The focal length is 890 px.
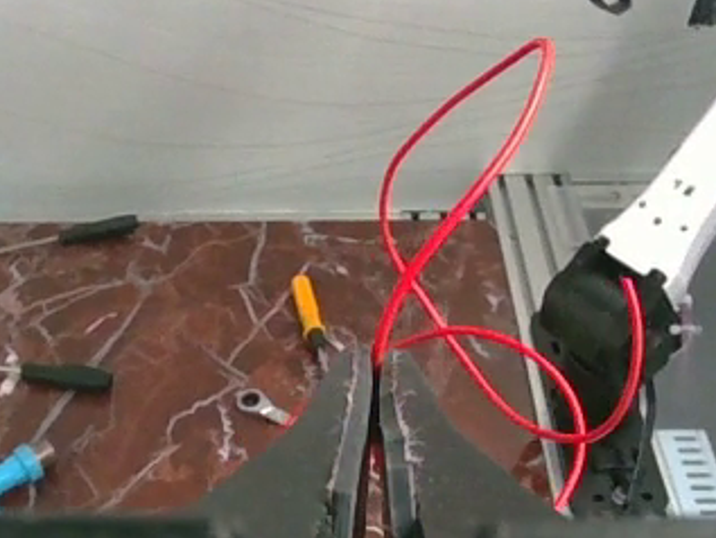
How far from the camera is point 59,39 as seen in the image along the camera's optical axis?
2.650 ft

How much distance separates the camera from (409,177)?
91.1cm

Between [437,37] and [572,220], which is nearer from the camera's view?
[437,37]

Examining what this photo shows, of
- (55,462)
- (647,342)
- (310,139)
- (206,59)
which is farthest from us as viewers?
(310,139)

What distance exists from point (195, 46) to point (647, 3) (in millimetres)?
413

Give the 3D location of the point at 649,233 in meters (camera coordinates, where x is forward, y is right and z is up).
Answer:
(0.591, 0.197, 0.024)

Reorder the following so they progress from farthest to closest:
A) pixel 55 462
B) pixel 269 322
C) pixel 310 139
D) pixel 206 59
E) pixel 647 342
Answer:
pixel 310 139
pixel 206 59
pixel 269 322
pixel 55 462
pixel 647 342

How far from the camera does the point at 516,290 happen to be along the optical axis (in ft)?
2.605

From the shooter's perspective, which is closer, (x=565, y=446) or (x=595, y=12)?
(x=565, y=446)

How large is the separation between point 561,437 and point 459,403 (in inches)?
3.50

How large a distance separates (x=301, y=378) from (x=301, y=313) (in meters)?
0.063

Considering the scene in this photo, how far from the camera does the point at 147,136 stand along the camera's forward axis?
878mm

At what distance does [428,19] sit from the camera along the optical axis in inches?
31.36

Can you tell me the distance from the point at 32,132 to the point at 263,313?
31.1 centimetres

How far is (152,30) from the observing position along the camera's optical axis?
2.633ft

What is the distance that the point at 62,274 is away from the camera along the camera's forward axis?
80.8cm

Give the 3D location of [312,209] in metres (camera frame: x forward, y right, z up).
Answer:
(0.924, -0.046, 0.062)

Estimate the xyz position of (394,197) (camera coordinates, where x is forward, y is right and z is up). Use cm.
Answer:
(92.8, 3.8, 7.5)

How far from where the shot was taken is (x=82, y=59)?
2.696ft

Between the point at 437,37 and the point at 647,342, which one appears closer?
the point at 647,342

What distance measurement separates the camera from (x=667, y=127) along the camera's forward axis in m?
0.876

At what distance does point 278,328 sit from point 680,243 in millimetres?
341

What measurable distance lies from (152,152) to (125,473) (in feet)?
1.183
